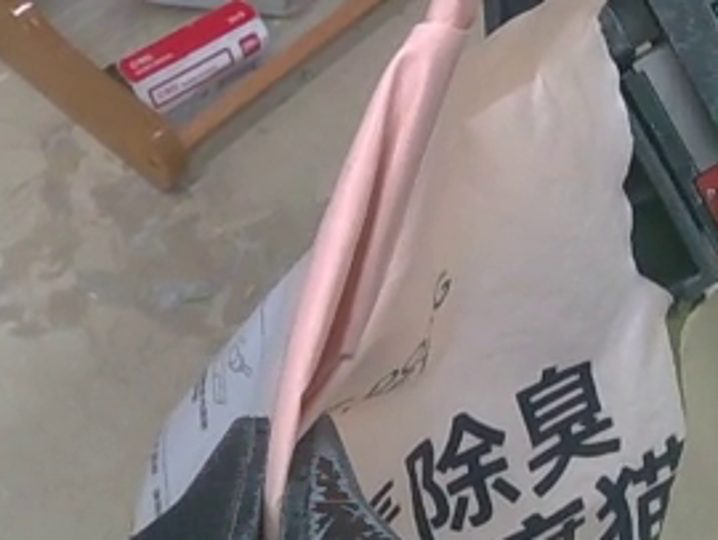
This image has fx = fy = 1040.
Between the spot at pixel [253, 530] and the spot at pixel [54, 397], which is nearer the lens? the spot at pixel [253, 530]
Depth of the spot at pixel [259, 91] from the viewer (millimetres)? roughly 466 millimetres
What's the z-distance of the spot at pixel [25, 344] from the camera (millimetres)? roughly 422 millimetres
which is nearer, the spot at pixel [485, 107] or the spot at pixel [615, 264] the spot at pixel [485, 107]
